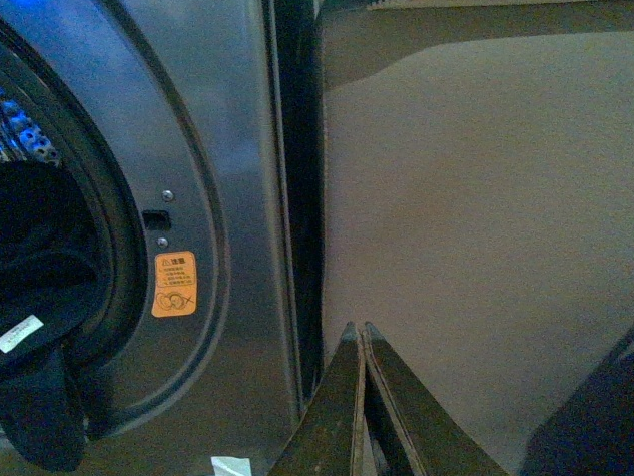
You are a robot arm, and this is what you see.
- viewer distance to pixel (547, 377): 39.4 cm
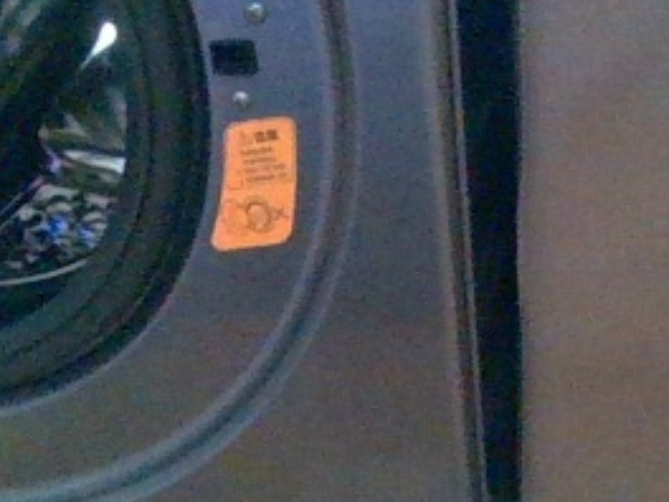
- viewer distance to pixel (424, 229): 39.3 cm
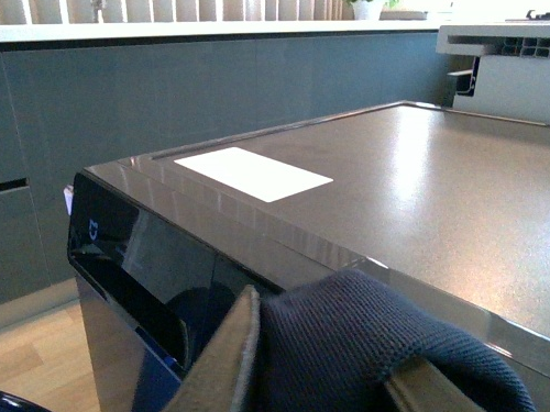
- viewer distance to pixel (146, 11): 164.3 cm
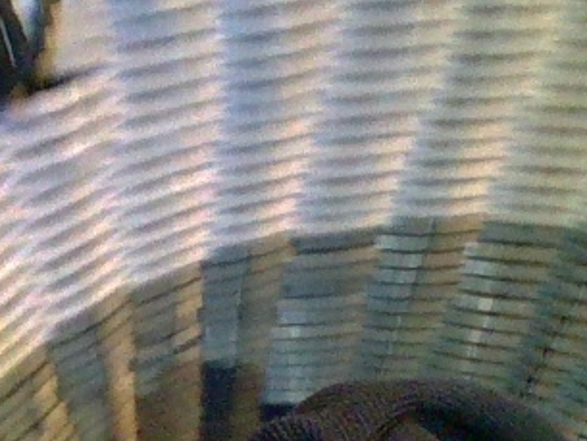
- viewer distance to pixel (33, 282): 21.8 cm
